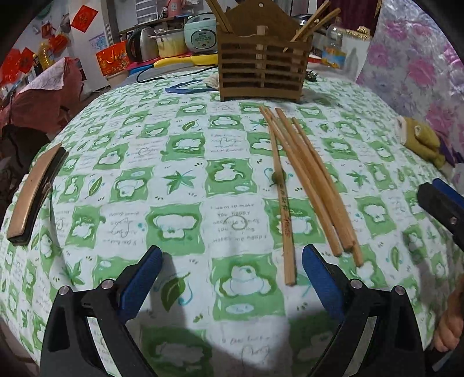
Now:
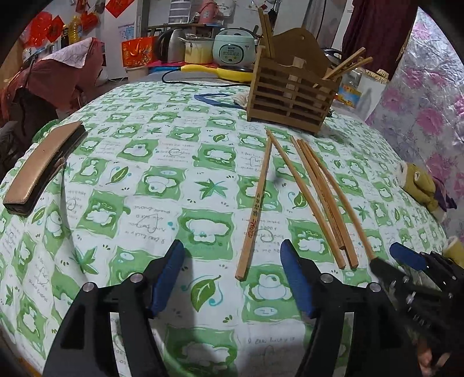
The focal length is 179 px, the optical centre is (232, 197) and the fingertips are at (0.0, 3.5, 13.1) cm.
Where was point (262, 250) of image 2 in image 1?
[234, 239]
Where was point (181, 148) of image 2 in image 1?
[150, 145]
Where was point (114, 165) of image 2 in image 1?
[91, 178]
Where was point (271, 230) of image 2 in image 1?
[244, 216]
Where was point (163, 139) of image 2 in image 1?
[133, 140]
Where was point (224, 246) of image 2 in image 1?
[194, 240]
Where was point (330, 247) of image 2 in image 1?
[320, 225]
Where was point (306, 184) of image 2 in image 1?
[286, 157]
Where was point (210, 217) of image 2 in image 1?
[177, 211]
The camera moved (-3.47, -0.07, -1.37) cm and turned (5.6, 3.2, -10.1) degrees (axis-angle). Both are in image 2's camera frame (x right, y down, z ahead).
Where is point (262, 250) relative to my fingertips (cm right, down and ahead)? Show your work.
Same point in image 1: (234, 239)
Lens distortion: small
Without the rotation = (234, 239) rotated by (-5.6, -3.2, 10.1) degrees = (215, 257)
Shift in x = 215 - 262 = -47 px
Pixels from centre = 215 - 232 = -17 px
Depth = (focal length * move right - pixels from centre * move ahead) / shift = (179 * (-3.47) - (-17) * (-1.37)) / (-47) = (-621.13 - 23.29) / (-47) = -644.42 / (-47) = 13.7 cm
Right of the camera: about 2.4 cm
Down from the camera: about 4.3 cm
From the fingertips = (right, down, depth) - fingertips = (2.4, 4.3, 13.7) - (0.0, 3.5, 13.1) = (2.4, 0.8, 0.6) cm
Between the fingers? maybe
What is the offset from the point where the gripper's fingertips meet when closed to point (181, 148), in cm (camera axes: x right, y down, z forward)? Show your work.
Same point in image 1: (150, 145)
Lens distortion: too large to triangulate
Depth: about 20.0 cm
Right of the camera: about -6.1 cm
Down from the camera: about -5.8 cm
From the fingertips = (right, down, depth) - fingertips = (-6.1, -5.8, 20.0) - (0.0, 3.5, 13.1) = (-6.1, -9.3, 6.9) cm
Between the fingers? no
